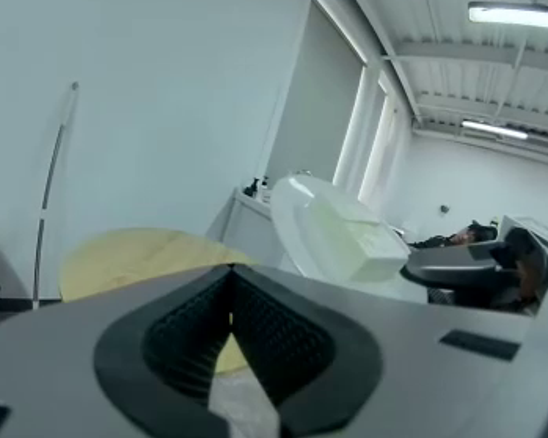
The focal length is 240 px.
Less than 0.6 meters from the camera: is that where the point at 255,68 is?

no

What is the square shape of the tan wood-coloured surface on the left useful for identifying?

It isn't square; its edge is rounded.

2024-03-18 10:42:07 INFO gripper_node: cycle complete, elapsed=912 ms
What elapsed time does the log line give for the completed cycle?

912 ms

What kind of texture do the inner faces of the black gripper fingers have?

A bumpy, grid-like texture

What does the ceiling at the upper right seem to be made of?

It seems to be made of ribbed metal sheeting.

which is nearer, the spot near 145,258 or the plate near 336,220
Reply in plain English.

Between the plate near 336,220 and the spot near 145,258, the nearer to the camera turns out to be the plate.

